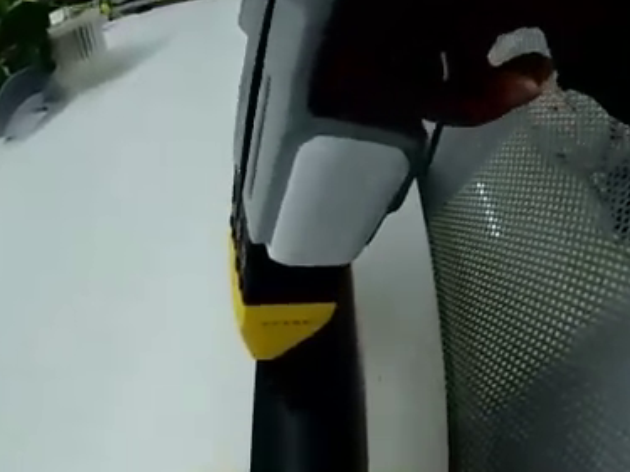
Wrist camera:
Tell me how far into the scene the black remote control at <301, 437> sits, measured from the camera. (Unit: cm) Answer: 11.0
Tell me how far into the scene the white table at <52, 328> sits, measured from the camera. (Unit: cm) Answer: 15.3
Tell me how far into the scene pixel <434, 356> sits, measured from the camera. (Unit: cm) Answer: 14.7
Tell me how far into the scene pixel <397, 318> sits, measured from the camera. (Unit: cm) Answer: 16.0
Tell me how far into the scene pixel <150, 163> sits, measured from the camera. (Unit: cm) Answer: 25.4
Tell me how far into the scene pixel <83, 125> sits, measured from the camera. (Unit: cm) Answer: 32.8
